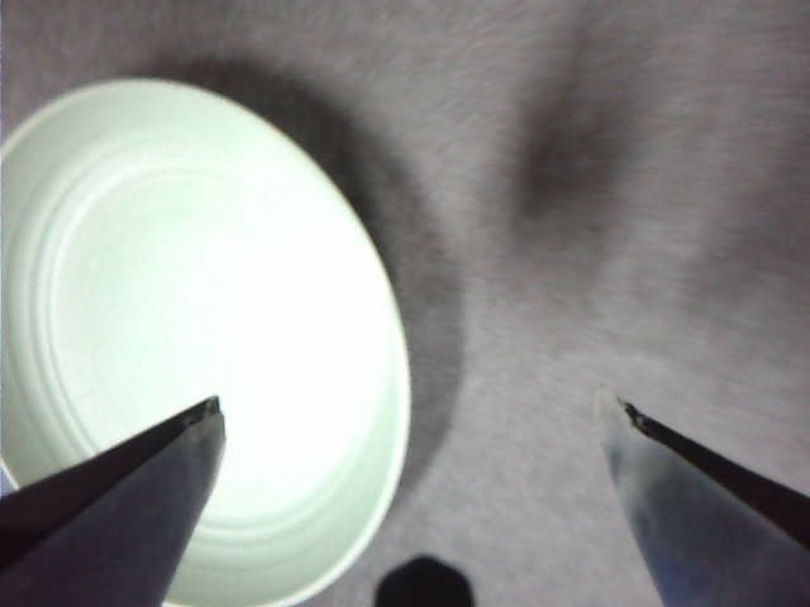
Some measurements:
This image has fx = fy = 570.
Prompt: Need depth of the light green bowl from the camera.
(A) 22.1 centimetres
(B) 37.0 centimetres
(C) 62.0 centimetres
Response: A

